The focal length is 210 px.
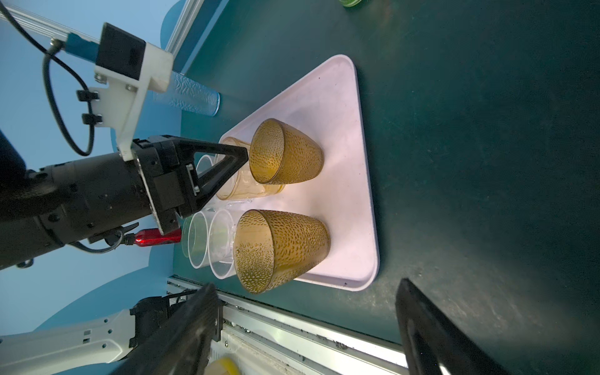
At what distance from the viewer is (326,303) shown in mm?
265

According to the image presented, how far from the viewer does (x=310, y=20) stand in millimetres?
343

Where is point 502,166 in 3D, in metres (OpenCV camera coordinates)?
(0.156, -0.004, 0.163)

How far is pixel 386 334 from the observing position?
21.1 cm

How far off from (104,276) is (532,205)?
92.8cm

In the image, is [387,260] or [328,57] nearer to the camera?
[387,260]

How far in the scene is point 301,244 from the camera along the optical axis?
0.22m

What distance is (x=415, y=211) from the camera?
20.4 cm

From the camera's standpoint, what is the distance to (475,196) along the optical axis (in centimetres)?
17.4

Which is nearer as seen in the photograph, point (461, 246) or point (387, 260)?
point (461, 246)

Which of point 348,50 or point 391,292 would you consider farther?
point 348,50

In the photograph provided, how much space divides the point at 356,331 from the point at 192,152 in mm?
251

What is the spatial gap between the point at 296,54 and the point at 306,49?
0.03m

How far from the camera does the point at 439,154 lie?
0.20 metres

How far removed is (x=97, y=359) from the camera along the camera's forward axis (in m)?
0.32

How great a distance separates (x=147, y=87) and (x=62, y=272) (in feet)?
2.42

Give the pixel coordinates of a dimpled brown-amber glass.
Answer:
[292,155]

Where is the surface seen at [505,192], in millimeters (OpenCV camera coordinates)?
(155, 15, 161)
